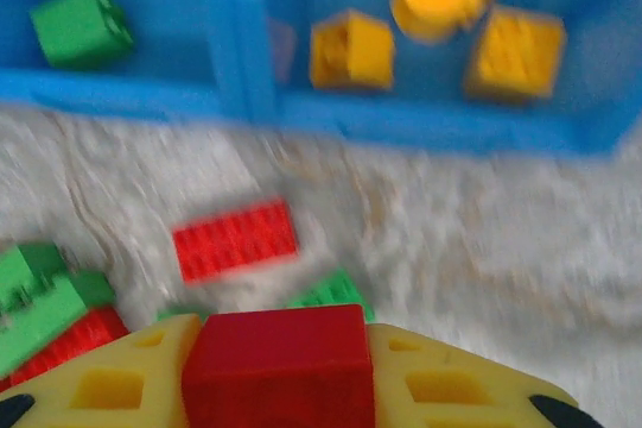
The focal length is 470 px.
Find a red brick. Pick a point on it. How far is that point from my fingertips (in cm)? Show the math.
Where the fingertips would meet: at (282, 345), depth ≈ 9.3 cm
Red brick: at (280, 371), depth ≈ 6.5 cm
Ahead = object depth − fingertip depth = 6.5 − 9.3 = -2.8 cm
Right of the fingertips ≈ -0.1 cm
Down from the fingertips ≈ -0.7 cm
Straight-line distance = √(ahead² + right² + down²) = √((-2.8)² + (-0.1)² + (-0.7)²) = 2.9 cm
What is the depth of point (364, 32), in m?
0.236
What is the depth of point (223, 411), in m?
0.067
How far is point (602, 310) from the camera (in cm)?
23.2
